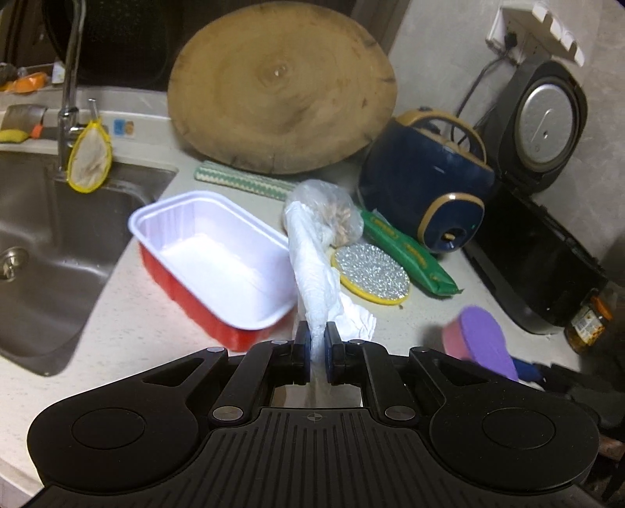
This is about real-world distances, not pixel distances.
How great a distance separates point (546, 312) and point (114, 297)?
1.907 feet

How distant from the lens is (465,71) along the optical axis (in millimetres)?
453

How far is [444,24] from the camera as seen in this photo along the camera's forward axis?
0.392 m

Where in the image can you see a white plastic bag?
(312,265)

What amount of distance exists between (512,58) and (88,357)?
32.85 inches

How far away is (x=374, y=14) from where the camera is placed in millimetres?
437

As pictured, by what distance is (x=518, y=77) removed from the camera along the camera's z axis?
39.1 cm

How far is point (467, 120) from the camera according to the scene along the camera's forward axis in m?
0.517

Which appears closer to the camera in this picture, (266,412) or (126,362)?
(266,412)

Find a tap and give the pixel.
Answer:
(70, 90)

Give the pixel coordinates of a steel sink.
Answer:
(47, 242)

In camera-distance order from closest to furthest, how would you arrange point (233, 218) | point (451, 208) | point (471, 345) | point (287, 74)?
point (471, 345) < point (233, 218) < point (451, 208) < point (287, 74)

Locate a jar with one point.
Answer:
(590, 324)

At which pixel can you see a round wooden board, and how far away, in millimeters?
(281,90), 423 millimeters

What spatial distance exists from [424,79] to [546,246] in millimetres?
383

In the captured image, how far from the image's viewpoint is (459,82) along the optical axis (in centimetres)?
46.9

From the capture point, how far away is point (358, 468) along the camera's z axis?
43 millimetres

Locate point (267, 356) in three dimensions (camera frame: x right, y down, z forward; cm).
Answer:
(-1.5, 3.2, 9.1)

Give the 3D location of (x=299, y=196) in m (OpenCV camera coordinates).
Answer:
(-0.019, -0.078, 0.366)

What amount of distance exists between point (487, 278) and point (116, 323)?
1.821 ft

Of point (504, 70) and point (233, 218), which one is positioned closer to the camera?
point (233, 218)

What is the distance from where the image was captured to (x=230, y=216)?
0.303 meters
